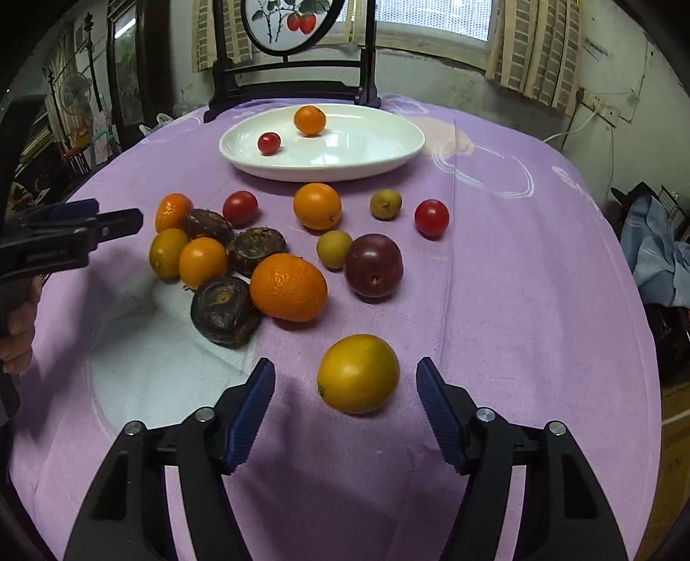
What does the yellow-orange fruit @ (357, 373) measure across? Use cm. 3.8 cm
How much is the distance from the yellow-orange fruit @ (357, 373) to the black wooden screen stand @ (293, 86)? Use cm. 55.5 cm
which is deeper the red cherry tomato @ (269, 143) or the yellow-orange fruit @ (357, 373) The red cherry tomato
